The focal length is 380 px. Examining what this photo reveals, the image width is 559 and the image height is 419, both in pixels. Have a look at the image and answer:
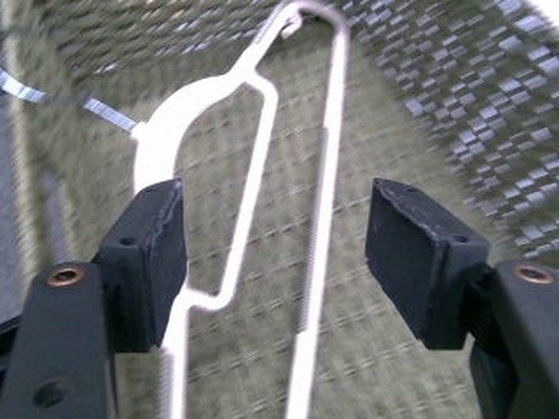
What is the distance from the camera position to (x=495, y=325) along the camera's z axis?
2.85 inches

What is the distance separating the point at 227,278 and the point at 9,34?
0.179 m

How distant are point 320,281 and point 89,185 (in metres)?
0.167

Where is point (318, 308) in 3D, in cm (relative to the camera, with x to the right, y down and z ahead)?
(2.4, 6.2, 23.9)

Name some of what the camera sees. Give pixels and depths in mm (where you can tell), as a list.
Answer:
- hanger (320,262)
- basket (442,131): 282 mm

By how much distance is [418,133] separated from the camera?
29.9 cm

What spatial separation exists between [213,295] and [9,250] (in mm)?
919

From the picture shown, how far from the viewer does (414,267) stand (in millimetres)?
87

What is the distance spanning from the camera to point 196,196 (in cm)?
26.9

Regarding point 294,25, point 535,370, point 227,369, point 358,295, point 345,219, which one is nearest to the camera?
point 535,370

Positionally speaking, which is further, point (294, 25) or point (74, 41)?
point (294, 25)

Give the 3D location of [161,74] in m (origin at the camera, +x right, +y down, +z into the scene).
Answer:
(-0.100, -0.115, 0.316)

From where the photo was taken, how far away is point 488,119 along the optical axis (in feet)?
0.798

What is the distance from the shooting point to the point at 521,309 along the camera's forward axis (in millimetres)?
66

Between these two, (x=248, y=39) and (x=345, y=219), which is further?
(x=248, y=39)

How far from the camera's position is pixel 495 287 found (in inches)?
2.90

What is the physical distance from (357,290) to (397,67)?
0.181 metres

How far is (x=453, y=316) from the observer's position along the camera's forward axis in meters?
0.083
